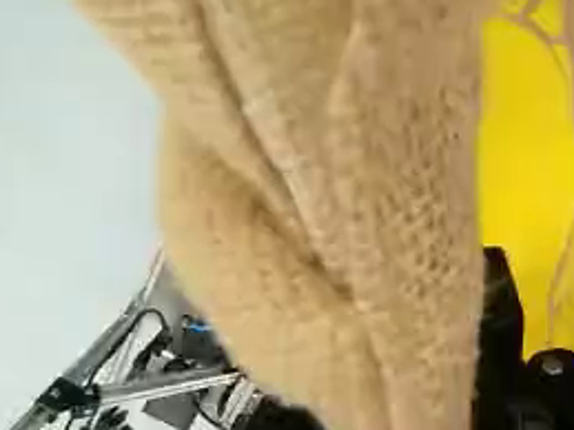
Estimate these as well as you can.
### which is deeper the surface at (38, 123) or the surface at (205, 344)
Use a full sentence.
Measured from the camera, the farther of the surface at (38, 123) and the surface at (205, 344) is the surface at (38, 123).

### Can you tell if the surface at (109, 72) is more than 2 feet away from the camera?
yes

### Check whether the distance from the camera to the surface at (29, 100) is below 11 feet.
yes

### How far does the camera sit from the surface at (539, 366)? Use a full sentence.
From where the picture was taken, the surface at (539, 366) is about 0.4 feet away.

